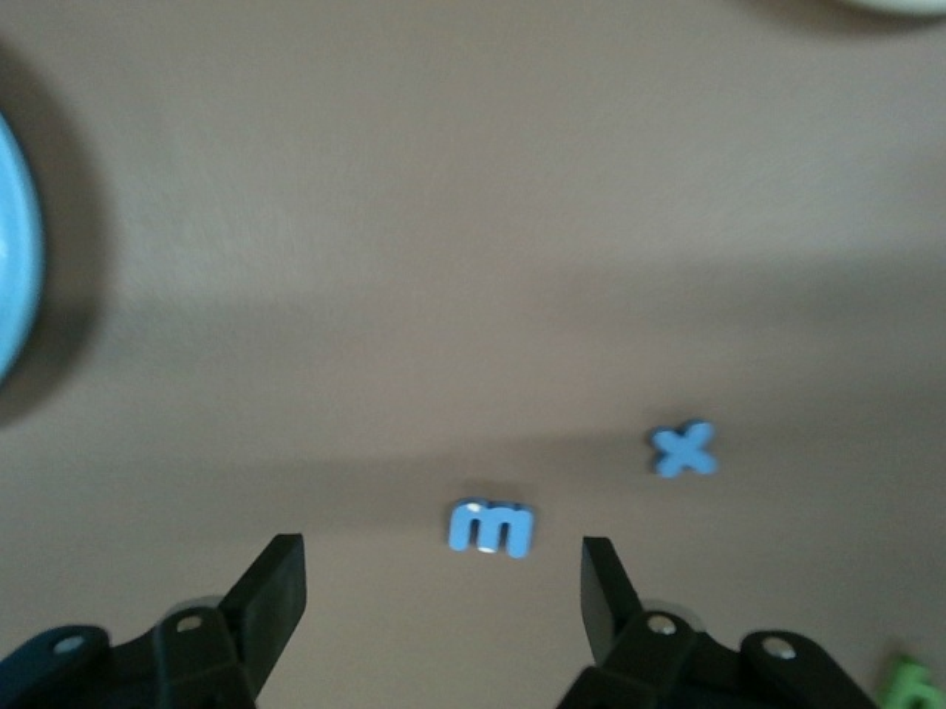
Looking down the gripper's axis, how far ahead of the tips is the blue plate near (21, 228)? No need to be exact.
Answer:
7 centimeters
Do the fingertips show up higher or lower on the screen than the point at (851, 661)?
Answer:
Higher
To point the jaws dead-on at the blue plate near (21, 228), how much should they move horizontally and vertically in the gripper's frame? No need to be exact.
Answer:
Left by 17 centimeters, then up by 11 centimeters
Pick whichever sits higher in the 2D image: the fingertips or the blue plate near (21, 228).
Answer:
The blue plate near (21, 228)
